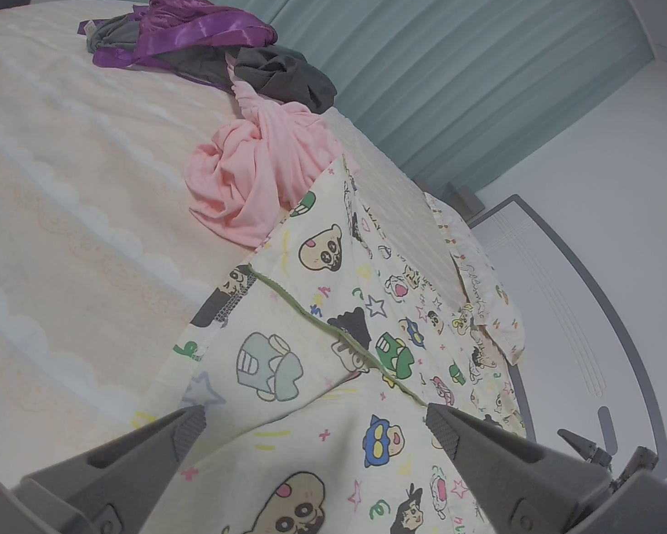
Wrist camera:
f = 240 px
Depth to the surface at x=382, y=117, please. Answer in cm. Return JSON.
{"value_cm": 129.1}
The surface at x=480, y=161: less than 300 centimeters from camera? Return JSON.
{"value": true}
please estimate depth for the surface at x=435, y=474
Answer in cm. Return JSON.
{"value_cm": 17.1}
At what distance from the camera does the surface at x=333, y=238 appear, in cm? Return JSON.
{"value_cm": 20.9}
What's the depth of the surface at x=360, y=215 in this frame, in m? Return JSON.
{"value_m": 0.341}
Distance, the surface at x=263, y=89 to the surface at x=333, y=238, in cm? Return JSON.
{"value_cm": 28.2}
